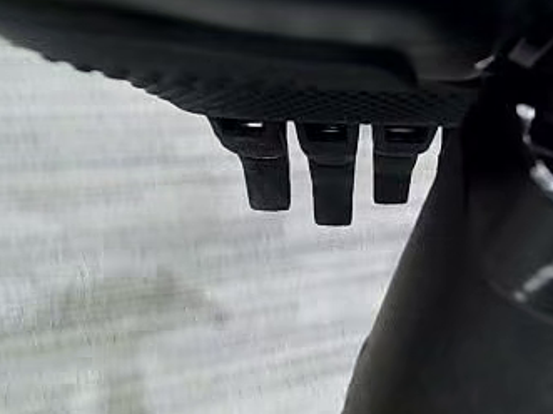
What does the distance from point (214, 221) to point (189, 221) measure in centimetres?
2.7

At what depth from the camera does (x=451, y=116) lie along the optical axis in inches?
3.23

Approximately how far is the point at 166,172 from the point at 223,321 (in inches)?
7.13

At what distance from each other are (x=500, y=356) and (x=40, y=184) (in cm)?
61.0

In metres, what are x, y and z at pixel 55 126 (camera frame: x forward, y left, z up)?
(0.628, 0.232, 0.088)

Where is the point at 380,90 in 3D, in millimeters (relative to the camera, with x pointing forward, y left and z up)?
(74, -15, 17)

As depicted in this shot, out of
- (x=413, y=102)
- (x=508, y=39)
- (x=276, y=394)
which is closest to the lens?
(x=508, y=39)

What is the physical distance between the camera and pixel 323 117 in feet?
0.297

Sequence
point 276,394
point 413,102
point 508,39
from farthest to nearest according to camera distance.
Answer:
point 276,394 → point 413,102 → point 508,39

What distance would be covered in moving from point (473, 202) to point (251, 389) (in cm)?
55.3

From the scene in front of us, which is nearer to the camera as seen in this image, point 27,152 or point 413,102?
point 413,102

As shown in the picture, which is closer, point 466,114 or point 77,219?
point 466,114

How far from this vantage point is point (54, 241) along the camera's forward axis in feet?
1.981

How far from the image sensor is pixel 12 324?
586mm

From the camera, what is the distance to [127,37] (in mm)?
67

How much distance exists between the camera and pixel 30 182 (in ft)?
2.017

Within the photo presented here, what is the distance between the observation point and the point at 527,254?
0.215 ft

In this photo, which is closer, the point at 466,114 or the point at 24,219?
the point at 466,114

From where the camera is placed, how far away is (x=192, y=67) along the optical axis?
0.239 ft

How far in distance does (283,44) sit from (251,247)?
1.820ft

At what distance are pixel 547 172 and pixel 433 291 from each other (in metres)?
0.028

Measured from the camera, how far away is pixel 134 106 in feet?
2.091

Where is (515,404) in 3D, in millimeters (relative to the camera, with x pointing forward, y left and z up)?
(74, -37, -32)
